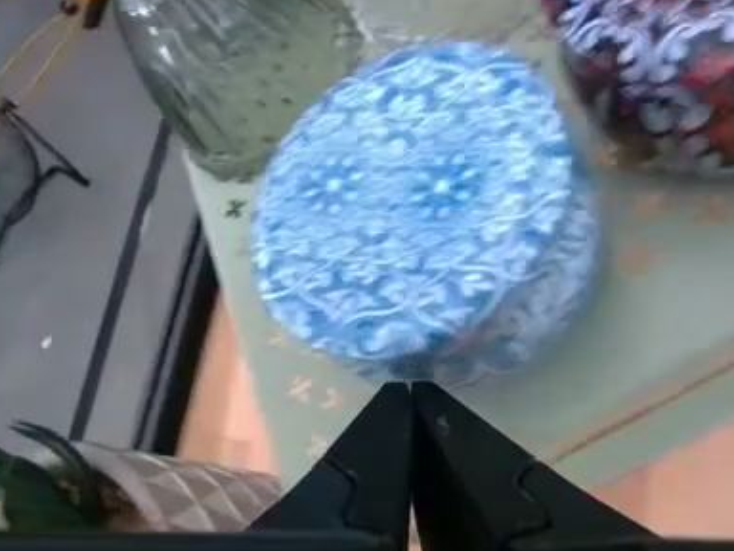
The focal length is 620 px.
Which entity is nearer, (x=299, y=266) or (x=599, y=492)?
(x=299, y=266)

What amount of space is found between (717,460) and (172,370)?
0.265 metres

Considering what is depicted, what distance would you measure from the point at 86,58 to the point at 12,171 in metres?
0.675

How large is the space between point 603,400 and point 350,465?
6.9 centimetres

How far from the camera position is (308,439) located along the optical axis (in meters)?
0.147

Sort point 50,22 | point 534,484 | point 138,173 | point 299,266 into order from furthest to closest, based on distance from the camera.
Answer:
point 50,22 > point 138,173 > point 299,266 > point 534,484

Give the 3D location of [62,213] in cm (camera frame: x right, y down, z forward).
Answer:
(-106.3, -21.5, 212.5)

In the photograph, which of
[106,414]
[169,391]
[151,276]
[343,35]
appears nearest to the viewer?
[343,35]

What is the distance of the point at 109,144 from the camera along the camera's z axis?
2.141 m

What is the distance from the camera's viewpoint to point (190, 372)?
0.349 m

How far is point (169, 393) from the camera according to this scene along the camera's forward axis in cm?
33.7

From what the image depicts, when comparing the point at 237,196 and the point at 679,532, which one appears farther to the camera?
the point at 679,532

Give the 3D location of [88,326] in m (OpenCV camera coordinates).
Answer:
(-0.830, 0.152, 1.808)

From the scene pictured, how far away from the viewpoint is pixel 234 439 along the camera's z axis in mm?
327

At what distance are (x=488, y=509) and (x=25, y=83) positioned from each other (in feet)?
10.240

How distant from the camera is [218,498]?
0.195 meters

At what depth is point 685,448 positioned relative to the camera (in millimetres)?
225

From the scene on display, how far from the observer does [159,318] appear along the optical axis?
5.454 ft

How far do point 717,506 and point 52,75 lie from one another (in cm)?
290.2

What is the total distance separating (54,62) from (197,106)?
9.403ft

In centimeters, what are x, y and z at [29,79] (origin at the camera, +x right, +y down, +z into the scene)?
(-146.1, -84.6, 265.1)

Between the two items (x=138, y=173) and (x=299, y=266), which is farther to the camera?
(x=138, y=173)

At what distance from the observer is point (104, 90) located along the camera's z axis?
230.7 cm
